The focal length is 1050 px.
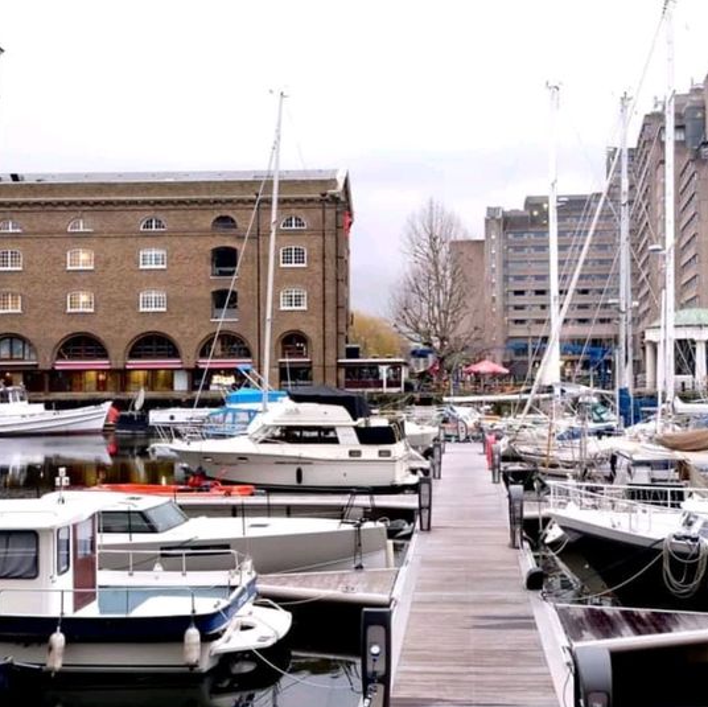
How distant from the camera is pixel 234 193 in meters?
78.7

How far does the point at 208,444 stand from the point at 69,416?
3702 cm

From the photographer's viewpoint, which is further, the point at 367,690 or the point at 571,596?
the point at 571,596

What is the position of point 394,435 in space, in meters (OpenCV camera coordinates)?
(1.27, 2.59, 33.14)

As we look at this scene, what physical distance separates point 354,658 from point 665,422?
63.0 feet

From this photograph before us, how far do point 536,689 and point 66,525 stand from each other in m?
7.08

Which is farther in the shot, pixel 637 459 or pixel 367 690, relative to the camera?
pixel 637 459

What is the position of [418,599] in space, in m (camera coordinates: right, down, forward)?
(1.02, 3.92, 16.69)

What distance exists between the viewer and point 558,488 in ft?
90.5

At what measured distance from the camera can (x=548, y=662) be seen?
13375 mm

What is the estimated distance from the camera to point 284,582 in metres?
19.2

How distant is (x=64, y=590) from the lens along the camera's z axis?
1480cm

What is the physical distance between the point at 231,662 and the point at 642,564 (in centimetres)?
842

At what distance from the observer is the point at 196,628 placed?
572 inches

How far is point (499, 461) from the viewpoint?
3425 cm

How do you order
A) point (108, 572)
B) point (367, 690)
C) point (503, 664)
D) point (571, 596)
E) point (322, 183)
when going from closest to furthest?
point (367, 690)
point (503, 664)
point (108, 572)
point (571, 596)
point (322, 183)

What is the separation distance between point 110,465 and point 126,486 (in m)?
22.9

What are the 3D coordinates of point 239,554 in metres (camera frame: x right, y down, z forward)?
(-2.11, 3.71, 19.26)

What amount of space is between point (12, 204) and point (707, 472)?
6433cm

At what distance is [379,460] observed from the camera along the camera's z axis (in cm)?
3281

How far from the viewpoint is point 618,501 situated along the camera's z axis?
2090cm

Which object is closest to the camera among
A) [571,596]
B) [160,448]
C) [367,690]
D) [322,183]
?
[367,690]

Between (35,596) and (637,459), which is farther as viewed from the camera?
(637,459)
